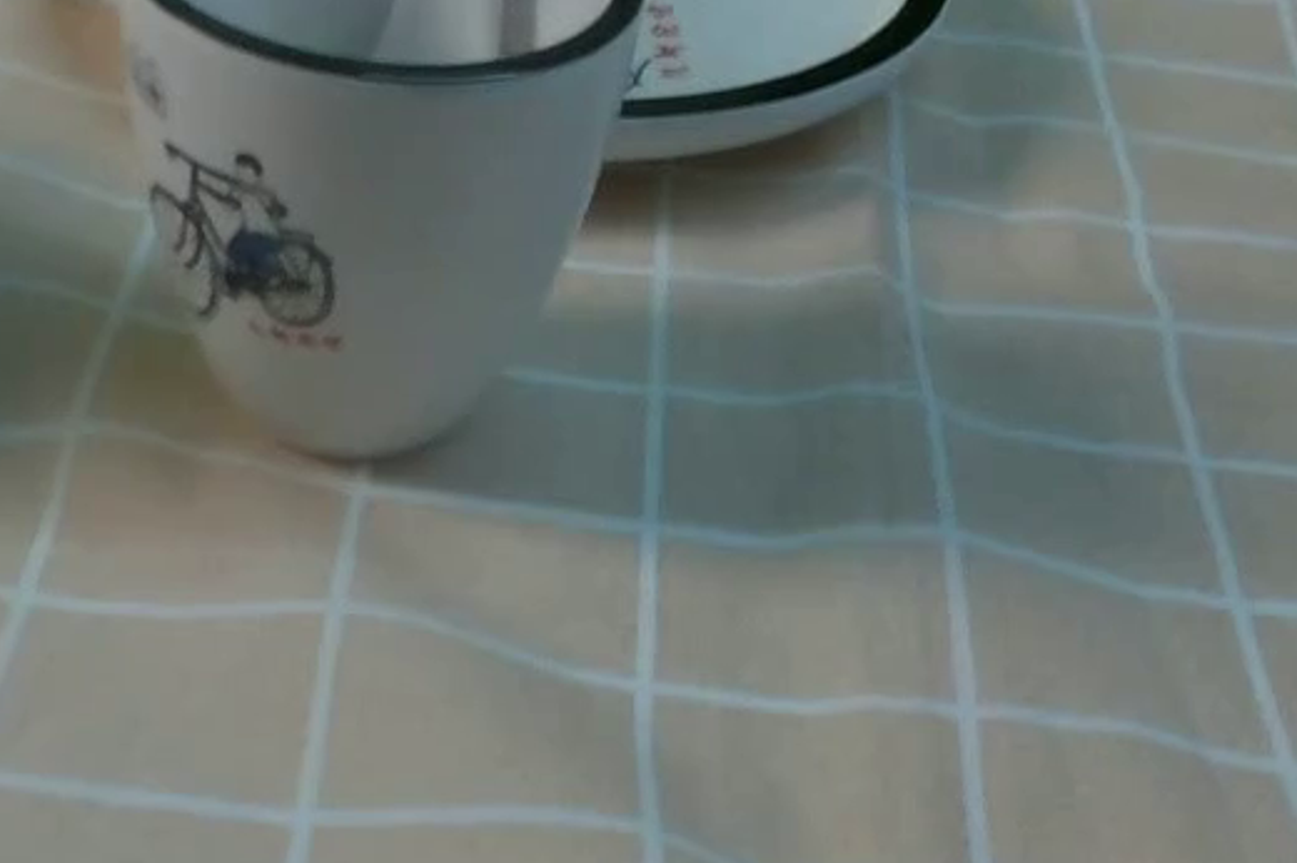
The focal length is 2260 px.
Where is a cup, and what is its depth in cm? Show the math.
Position in the image: (365, 183)
Endpoints: (146, 164), (604, 145)
Size in pixels = √((604 - 146)² + (164 - 145)²) = 458 px
True size ≈ 6.8 cm
Distance from the camera = focal length × true size / size in pixels = 2260 × 6.8 / 458 = 33.6 cm
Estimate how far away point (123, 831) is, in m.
0.305
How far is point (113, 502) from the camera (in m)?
0.358
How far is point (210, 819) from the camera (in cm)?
30.8
